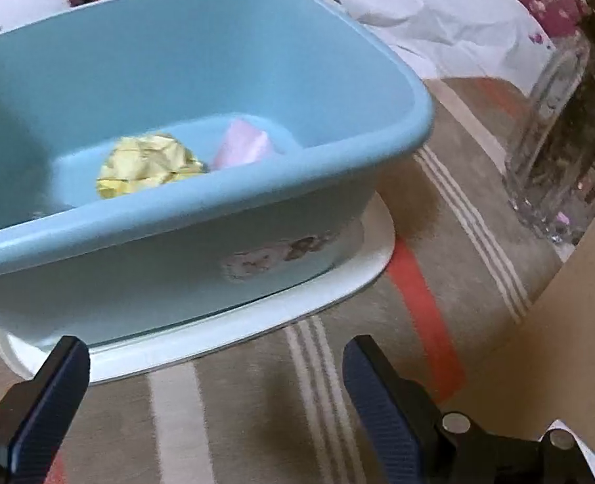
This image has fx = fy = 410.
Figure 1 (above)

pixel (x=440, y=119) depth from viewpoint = 455 mm
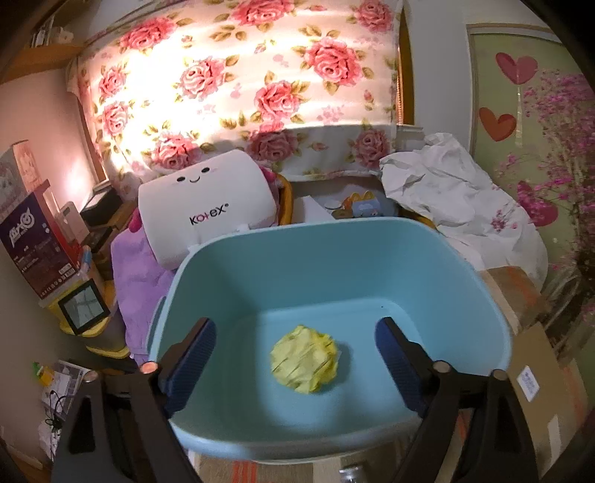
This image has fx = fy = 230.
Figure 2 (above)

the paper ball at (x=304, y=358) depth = 248 mm
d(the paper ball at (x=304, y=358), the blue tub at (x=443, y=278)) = 198 mm
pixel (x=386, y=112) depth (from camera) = 721 mm
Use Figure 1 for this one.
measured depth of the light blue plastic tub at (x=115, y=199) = 144 mm
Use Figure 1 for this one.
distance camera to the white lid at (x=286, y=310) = 291 mm
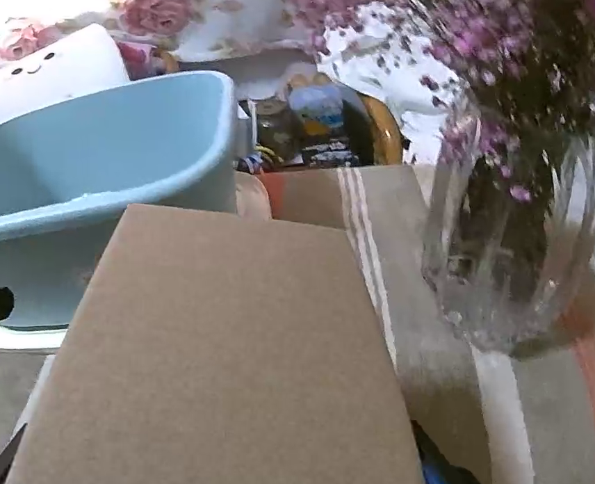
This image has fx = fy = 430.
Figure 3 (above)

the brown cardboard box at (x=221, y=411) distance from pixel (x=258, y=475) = 17 mm
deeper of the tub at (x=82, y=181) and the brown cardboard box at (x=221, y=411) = the tub
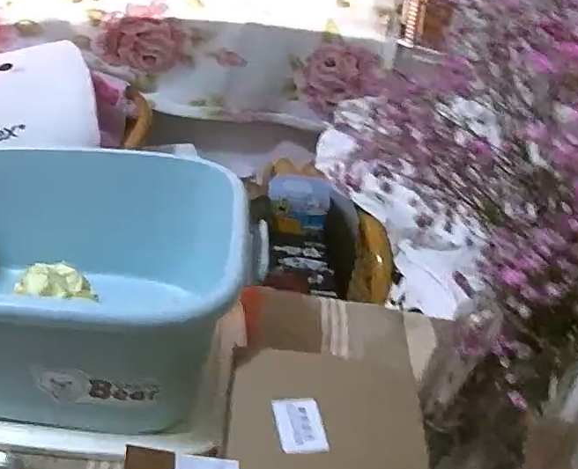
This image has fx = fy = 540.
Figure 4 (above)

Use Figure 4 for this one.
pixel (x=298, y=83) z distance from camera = 1129 mm
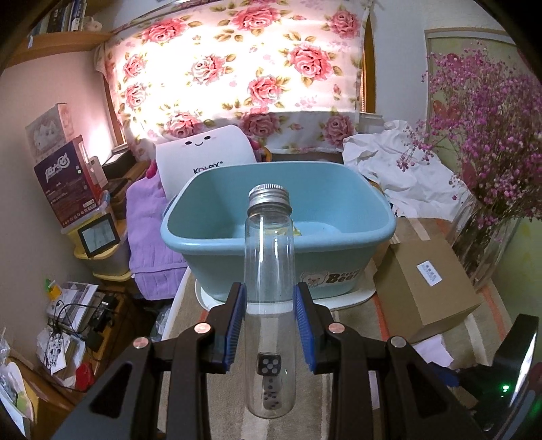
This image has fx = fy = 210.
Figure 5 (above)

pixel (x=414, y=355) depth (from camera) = 53 mm
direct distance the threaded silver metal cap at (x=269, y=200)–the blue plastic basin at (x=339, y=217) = 355 mm
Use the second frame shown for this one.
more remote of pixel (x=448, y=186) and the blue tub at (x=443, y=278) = pixel (x=448, y=186)
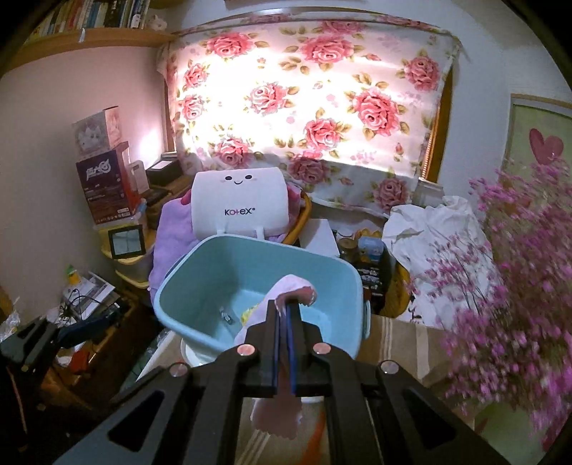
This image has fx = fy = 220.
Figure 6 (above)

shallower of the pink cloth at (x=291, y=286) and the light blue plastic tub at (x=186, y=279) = the pink cloth
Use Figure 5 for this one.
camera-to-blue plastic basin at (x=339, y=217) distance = 445 mm
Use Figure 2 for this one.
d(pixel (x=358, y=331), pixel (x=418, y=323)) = 96 mm
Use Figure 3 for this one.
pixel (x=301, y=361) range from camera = 99 mm
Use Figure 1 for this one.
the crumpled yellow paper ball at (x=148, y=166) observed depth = 266 mm
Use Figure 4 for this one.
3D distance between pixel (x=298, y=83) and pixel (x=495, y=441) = 929 mm
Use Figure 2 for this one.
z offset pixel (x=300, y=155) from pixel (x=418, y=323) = 535 mm
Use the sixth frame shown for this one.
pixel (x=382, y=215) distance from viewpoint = 978 mm
